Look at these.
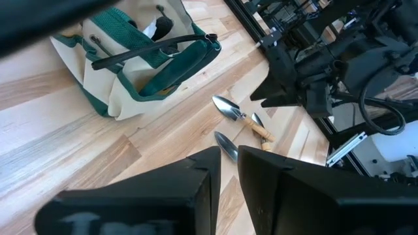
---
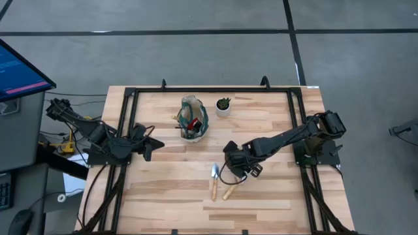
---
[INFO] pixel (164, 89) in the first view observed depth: 0.234 metres
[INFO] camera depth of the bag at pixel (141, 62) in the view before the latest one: 0.211 metres
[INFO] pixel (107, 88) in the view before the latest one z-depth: 0.240 metres
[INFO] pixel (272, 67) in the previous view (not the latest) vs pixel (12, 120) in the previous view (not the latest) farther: pixel (272, 67) in the previous view (not the latest)
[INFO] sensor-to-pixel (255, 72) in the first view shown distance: 0.612 metres
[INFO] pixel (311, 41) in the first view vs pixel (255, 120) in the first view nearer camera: pixel (255, 120) in the first view
